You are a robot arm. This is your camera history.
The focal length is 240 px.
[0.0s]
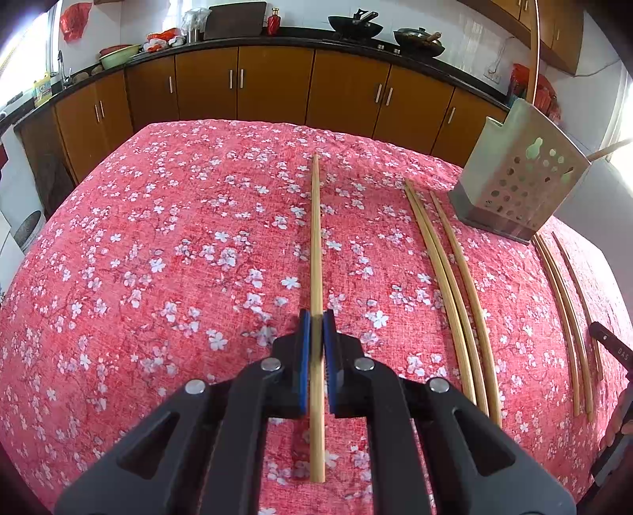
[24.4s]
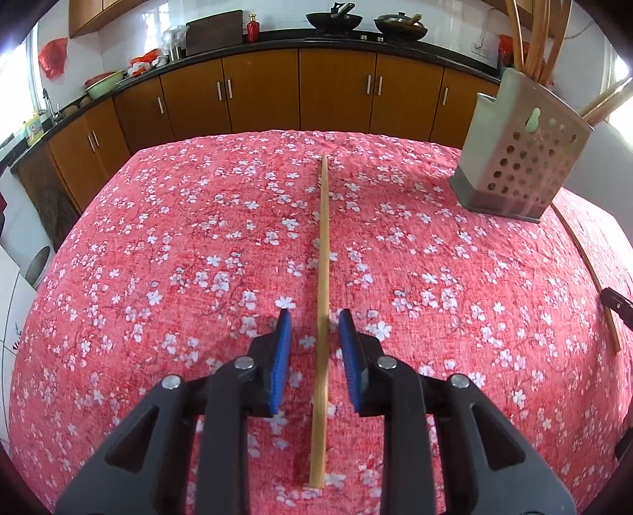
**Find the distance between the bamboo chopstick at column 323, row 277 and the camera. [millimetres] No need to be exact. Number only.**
144

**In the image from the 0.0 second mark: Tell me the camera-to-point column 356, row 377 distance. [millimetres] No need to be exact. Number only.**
73

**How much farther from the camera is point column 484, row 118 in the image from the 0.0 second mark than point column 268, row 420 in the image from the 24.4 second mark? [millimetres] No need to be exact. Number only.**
888

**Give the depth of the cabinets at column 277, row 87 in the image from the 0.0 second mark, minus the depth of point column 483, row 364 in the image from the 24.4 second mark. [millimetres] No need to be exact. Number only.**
886

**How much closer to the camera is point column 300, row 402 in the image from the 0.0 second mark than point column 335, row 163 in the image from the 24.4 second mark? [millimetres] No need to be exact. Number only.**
168

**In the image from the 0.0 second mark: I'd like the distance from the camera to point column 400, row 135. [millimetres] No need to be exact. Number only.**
1173

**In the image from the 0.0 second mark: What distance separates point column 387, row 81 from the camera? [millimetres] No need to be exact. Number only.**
938

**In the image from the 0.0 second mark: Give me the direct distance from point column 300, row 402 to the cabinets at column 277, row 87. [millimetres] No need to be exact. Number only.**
1309

